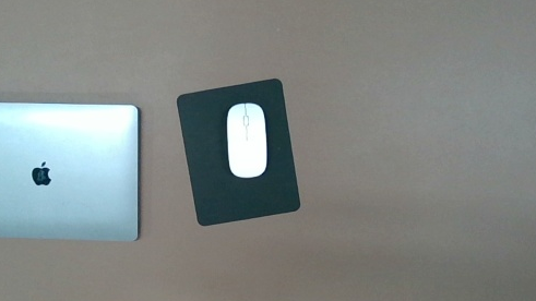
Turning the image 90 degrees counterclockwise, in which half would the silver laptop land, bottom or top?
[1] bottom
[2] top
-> 1
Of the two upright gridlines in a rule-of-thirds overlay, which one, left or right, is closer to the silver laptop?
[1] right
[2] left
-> 2
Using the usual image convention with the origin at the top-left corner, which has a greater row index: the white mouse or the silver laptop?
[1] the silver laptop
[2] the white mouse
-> 1
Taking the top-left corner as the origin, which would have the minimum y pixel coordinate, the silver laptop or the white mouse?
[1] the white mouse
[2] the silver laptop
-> 1
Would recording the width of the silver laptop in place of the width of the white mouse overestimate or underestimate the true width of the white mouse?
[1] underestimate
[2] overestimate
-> 2
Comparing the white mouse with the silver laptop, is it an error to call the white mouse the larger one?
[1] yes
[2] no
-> 1
